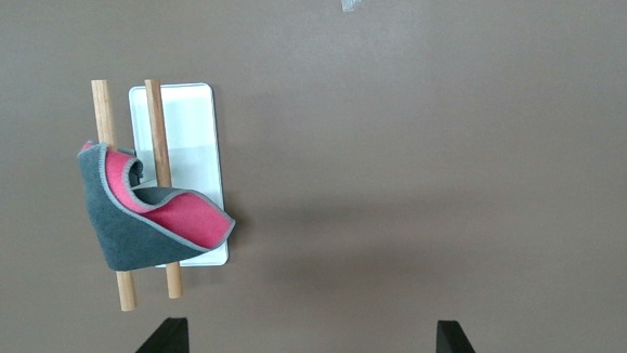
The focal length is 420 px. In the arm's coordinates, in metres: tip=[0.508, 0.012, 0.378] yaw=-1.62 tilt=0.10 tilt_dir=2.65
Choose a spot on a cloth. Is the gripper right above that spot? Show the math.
Cloth: at (143, 224)
Going straight down, the gripper lands at: (346, 164)
Error right in the picture: about -0.191 m
Error up in the picture: about -0.030 m
Picture right, in the arm's axes = (cos(yaw), sin(yaw)) = (cos(-1.62), sin(-1.62)) = (-0.049, -0.999)
Picture up, in the arm's axes = (-sin(yaw), cos(yaw)) = (0.999, -0.049)
Move = error right * picture right + error up * picture up = -0.191 * (-0.049, -0.999) + (-0.030) * (0.999, -0.049) = (-0.021, 0.192) m
Target = tip + move = (0.508, 0.012) + (-0.021, 0.192) = (0.487, 0.204) m
Distance to move = sqrt((-0.021)^2 + 0.192^2) = 0.193 m
Lined up (within 0.02 m)? 0.193 >= 0.02, so no
